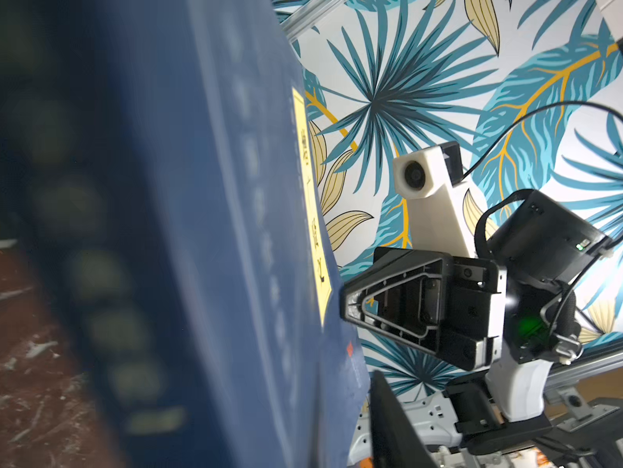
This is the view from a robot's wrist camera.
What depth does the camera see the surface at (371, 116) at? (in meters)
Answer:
Maybe 0.66 m.
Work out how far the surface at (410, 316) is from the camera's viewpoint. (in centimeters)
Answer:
Maybe 18 cm.
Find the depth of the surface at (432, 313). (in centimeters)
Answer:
I'd say 18 cm.
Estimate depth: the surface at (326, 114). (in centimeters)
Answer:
It's about 69 cm away.
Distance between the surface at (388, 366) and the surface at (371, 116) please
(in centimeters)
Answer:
65 cm
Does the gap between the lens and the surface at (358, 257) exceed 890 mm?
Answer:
No
